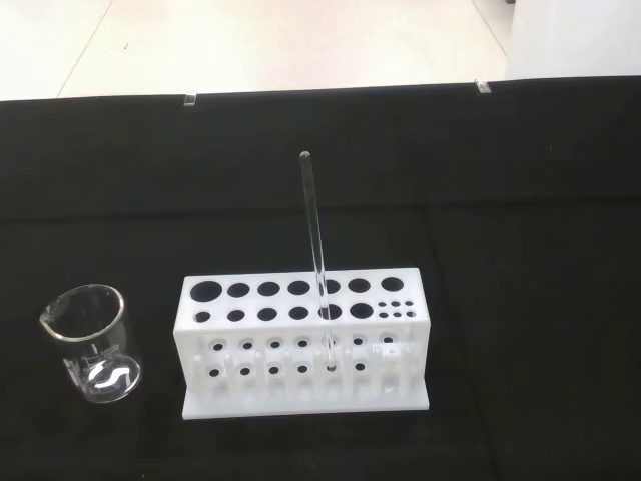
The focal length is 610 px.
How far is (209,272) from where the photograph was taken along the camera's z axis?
72.2cm

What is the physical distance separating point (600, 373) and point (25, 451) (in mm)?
544

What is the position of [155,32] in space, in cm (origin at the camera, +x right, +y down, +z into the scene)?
(-81.8, -102.0, 301.0)

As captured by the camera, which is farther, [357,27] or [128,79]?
[357,27]

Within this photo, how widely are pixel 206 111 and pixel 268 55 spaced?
74.79 inches

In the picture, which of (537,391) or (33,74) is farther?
(33,74)

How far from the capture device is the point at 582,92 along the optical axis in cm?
104.2

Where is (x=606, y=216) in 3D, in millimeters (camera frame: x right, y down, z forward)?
(362, -31, 791)

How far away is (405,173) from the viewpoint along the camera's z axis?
0.871m

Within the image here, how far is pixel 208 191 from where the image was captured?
845mm

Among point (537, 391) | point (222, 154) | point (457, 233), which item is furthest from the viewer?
point (222, 154)

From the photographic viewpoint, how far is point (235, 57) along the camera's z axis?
2.791 m

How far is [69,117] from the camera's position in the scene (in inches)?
39.53

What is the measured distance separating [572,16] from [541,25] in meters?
0.171

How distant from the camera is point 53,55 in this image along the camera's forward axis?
2.828 m

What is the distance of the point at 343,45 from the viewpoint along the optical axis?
2878mm

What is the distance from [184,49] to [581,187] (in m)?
2.402
